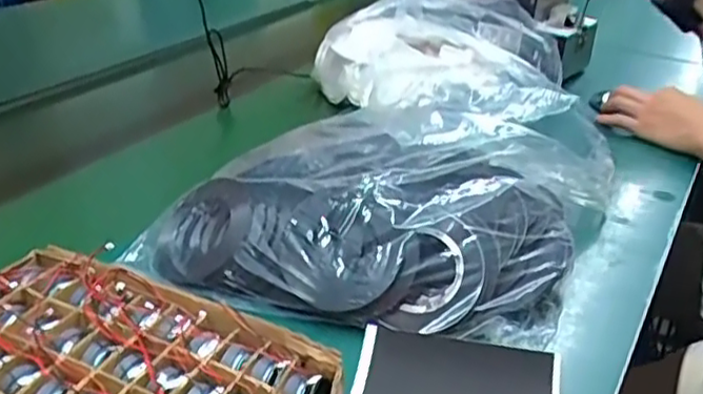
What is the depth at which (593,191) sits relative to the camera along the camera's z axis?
2.340 ft

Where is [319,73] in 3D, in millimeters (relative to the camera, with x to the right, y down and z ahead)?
(-48, -184, 1005)

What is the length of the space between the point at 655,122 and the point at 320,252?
52.9 centimetres

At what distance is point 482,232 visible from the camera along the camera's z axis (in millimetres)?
548

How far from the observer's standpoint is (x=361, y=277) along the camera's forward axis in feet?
1.760

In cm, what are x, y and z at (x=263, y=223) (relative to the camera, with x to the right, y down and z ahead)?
(-7.3, 2.2, 56.7)

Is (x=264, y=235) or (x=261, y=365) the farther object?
(x=264, y=235)

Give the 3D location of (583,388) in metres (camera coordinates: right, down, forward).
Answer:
(0.188, 0.155, 0.549)

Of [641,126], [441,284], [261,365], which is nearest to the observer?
[261,365]

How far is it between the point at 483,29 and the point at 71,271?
2.389ft

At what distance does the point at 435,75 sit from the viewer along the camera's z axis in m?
0.823

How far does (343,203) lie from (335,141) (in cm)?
15.6

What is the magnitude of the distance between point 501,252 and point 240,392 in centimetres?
23.8

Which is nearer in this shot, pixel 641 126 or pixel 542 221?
pixel 542 221

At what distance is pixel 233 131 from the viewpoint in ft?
3.314

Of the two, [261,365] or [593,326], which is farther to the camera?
[593,326]

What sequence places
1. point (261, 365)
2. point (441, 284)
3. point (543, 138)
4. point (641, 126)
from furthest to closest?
point (641, 126), point (543, 138), point (441, 284), point (261, 365)

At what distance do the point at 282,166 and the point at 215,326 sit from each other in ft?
0.652

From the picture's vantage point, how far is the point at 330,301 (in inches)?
21.10

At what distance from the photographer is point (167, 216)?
2.047 feet

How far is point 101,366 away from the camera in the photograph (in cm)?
44.0

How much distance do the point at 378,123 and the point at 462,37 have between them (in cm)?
27.8

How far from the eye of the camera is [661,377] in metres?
0.883
